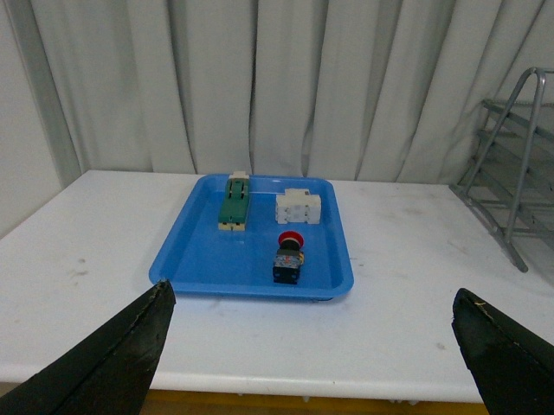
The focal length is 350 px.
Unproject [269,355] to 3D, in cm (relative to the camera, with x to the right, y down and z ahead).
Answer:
(-0.8, 15.8, 37.9)

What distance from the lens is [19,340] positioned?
0.390 m

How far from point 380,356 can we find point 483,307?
1.072 feet

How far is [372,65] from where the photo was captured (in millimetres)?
610

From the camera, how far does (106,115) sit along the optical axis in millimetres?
679

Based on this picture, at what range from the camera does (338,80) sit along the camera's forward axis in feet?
2.022

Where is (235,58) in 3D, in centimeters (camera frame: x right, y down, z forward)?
(-7.1, -27.1, 60.3)

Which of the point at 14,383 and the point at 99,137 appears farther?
the point at 99,137

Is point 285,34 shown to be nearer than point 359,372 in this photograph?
No

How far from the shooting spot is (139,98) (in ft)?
2.153

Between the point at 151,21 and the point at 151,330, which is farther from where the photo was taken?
the point at 151,21

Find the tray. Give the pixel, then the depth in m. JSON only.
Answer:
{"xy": [199, 260], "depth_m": 0.512}

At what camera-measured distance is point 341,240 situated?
51.7 centimetres

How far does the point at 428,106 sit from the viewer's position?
2.083ft

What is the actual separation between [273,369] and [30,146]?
56.8 centimetres

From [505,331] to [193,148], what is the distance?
69.3 centimetres

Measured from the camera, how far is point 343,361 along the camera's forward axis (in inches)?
14.69

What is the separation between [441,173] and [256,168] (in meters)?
0.388
